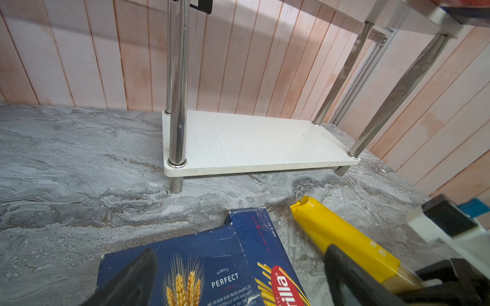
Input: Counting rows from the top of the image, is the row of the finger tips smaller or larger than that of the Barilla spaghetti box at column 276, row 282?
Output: smaller
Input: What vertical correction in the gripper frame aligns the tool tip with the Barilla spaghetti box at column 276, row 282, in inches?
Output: down: 5.2 inches
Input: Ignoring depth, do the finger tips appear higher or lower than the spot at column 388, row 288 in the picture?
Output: higher
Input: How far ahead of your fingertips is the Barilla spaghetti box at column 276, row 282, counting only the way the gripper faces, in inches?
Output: 2.3 inches
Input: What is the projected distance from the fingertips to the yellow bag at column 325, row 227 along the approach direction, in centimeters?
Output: 13.0 centimeters
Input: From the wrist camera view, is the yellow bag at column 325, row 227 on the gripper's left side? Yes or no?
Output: no
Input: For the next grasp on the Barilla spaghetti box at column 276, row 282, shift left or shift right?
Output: right
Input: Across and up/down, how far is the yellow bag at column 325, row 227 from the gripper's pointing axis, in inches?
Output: right: 5.2 inches, then down: 5.0 inches
